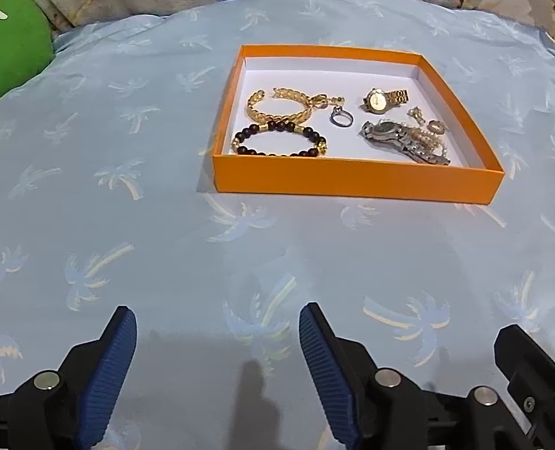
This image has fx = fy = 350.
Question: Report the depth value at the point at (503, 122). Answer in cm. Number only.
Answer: 31.2

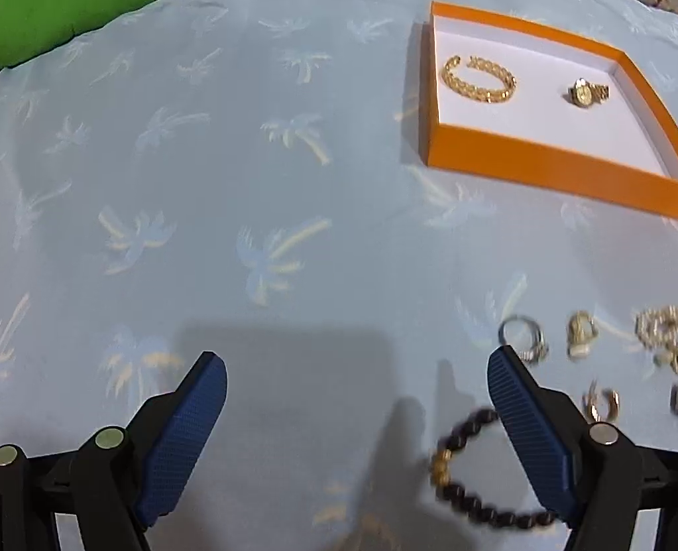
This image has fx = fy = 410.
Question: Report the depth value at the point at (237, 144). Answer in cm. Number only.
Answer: 22.9

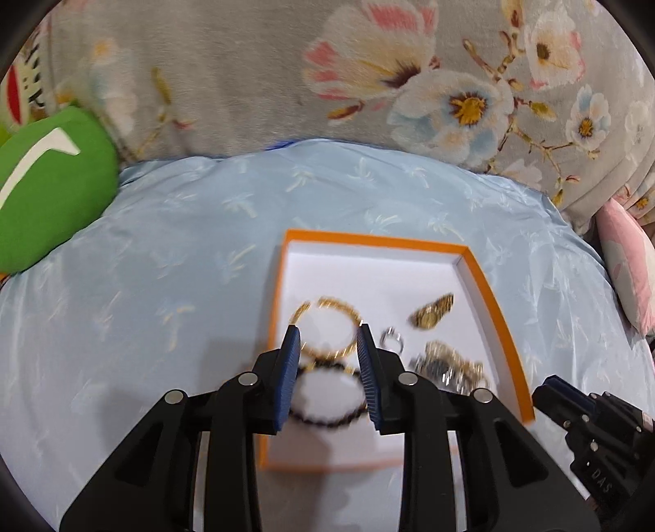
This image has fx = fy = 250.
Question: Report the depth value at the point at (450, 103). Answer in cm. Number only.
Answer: 29.4

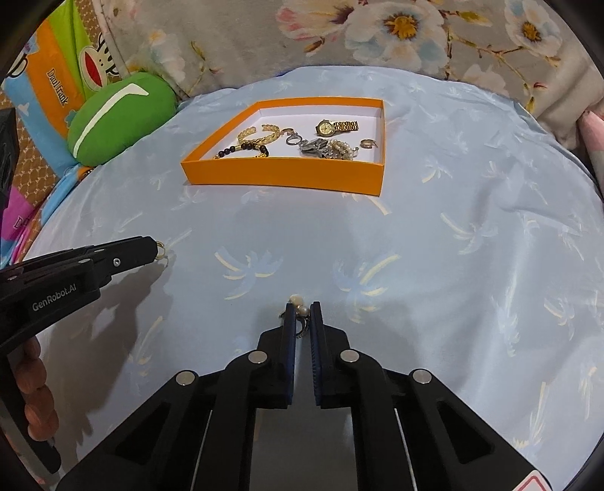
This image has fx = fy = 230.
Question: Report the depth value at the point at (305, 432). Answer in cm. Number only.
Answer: 9.0

